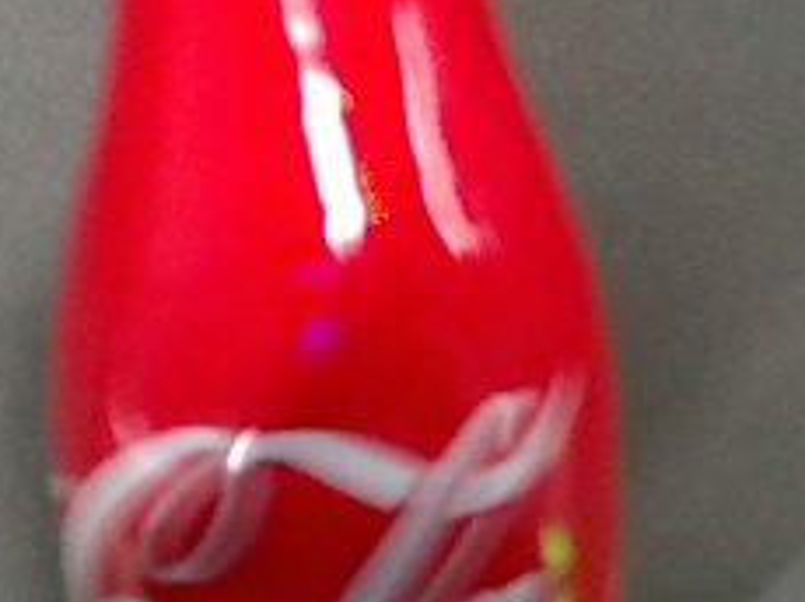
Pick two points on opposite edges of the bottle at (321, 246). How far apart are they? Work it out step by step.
Real size ≈ 4.4 cm
Edge pixels: (67, 253), (578, 240)
Apparent size = sqrt((578 - 67)^2 + (253 - 240)^2) = 511 px
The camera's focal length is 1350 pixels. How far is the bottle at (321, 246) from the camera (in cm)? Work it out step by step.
Distance from the camera = focal length * real size / apparent size = 1350 * 4.4 / 511 = 11.6 cm
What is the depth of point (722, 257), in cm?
14.9
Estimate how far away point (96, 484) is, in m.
0.111
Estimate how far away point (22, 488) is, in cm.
14.4
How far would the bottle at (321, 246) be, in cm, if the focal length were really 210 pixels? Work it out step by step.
Distance from the camera = focal length * real size / apparent size = 210 * 4.4 / 511 = 1.8 cm
